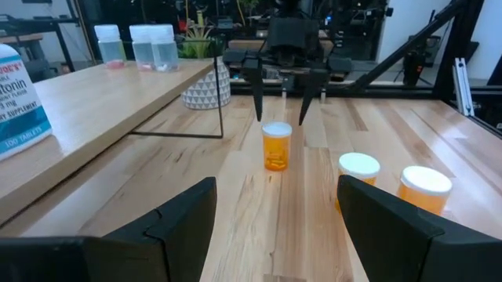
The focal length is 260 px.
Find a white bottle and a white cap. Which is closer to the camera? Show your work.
White bottle: pixel (165, 48), depth ≈ 35.9 cm
White cap: pixel (424, 179), depth ≈ 25.8 cm
Comparison: 25.8 < 35.9
Answer: white cap
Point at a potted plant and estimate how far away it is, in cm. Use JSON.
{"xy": [201, 47], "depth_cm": 59.7}
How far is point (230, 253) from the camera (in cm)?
26.5
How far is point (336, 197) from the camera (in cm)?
33.9
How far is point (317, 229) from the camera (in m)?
0.290
